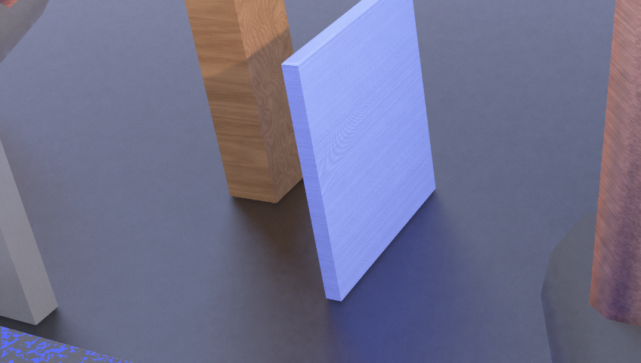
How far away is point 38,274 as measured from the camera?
214.0 cm

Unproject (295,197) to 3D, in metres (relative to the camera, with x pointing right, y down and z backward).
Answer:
(-0.059, 0.036, -2.449)

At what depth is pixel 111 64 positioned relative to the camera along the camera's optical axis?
339.4cm

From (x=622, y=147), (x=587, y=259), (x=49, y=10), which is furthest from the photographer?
(x=49, y=10)

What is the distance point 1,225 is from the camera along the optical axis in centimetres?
203.6

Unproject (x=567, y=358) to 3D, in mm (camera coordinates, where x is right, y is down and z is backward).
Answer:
(88, 63, -373)

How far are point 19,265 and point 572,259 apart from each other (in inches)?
72.07

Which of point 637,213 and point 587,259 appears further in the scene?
point 587,259

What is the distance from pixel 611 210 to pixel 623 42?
5.8 centimetres

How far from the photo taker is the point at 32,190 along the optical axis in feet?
8.852

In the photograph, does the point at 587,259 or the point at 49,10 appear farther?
the point at 49,10

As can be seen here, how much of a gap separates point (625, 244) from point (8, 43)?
0.213m

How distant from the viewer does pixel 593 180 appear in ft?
7.554

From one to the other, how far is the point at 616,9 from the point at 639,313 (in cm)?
10.0

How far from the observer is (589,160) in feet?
7.805

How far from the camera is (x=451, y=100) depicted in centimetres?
276.5

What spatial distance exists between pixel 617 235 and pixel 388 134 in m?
1.803

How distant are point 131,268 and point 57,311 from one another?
0.628ft

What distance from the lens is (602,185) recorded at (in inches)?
13.68

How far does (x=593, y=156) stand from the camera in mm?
2391

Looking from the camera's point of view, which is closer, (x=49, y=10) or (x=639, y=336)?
(x=639, y=336)

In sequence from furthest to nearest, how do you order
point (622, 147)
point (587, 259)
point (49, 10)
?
point (49, 10) > point (587, 259) > point (622, 147)

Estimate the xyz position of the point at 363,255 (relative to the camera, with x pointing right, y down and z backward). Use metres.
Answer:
(0.088, 0.149, -2.111)
